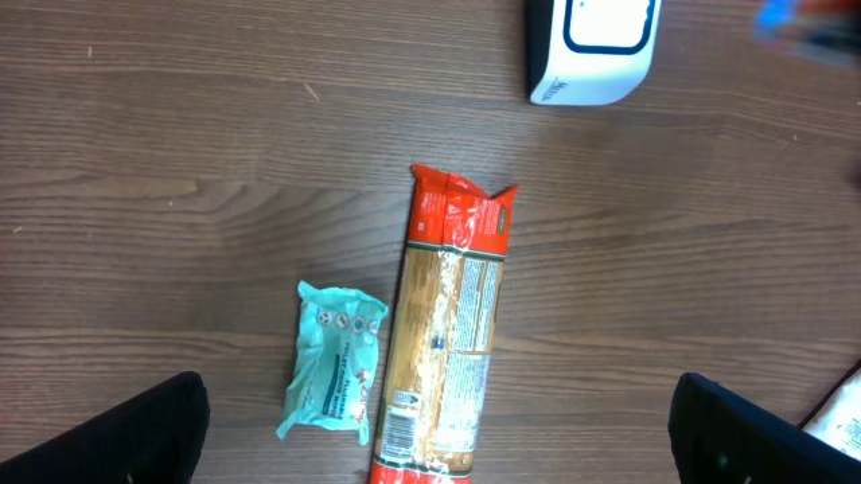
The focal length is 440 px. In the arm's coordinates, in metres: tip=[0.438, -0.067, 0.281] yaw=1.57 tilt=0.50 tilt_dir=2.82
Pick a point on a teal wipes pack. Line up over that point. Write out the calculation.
Teal wipes pack: at (342, 315)
Spot straight below the gripper: (373, 288)
Gap right in the picture ≈ -0.025 m
Gap up in the picture ≈ -0.020 m
Picture right, in the arm's axes = (cos(yaw), sin(yaw)) = (cos(1.57), sin(1.57)) = (0.001, 1.000)
Picture up, in the arm's axes = (-sin(yaw), cos(yaw)) = (-1.000, 0.001)
Move = gap right × picture right + gap up × picture up = -0.025 × (0.001, 1.000) + (-0.020) × (-1.000, 0.001) = (0.020, -0.025) m
New position = tip + move = (0.438, -0.067) + (0.020, -0.025) = (0.458, -0.092) m
Length of the move = √(0.020² + (-0.025)²) = 0.032 m
Lined up already (within 0.02 m)? 0.032 ≥ 0.02, so no
